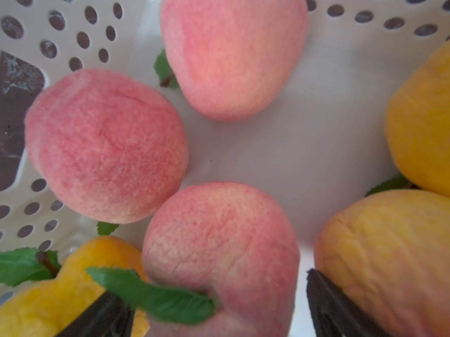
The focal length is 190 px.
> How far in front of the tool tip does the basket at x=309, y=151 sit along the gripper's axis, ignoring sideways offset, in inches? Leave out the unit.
2.0
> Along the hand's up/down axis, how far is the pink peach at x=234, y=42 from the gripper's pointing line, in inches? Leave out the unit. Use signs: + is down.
-3.8
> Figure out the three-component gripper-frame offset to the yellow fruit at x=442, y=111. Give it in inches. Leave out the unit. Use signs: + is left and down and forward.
(-3.0, -3.0, 0.2)
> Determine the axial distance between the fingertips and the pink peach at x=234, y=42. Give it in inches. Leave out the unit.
0.9
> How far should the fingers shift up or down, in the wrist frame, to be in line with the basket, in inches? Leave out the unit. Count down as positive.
-1.7
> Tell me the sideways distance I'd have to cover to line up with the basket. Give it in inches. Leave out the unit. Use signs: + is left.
-2.2
